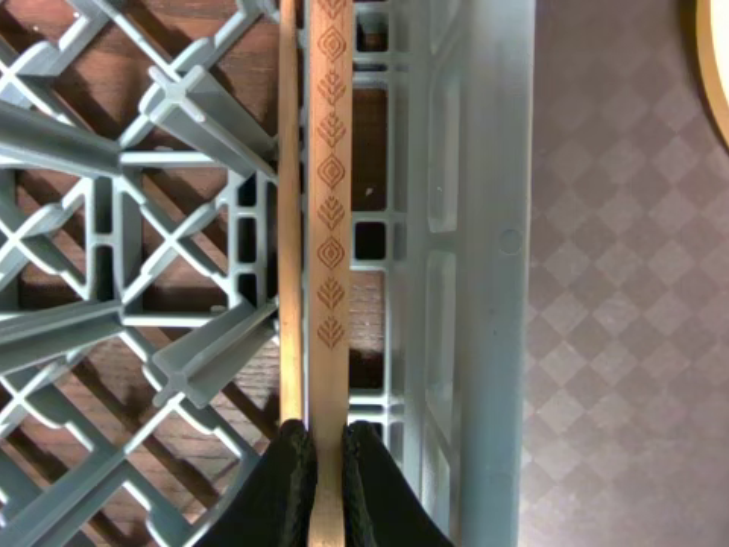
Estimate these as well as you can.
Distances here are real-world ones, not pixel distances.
**Question:** Distance from point (34, 170) to point (137, 438)?
**Answer:** 106 millimetres

**Question:** Tell me the distance from the viewpoint to point (137, 438).
**Answer:** 171 millimetres

**Question:** Which is at less depth: point (398, 215) or point (580, 251)?
**Answer:** point (398, 215)

**Question:** What's the depth to point (629, 219)?
**Answer:** 178 millimetres

**Question:** Say how far point (629, 219) is from point (580, 251).
**Answer:** 19 millimetres

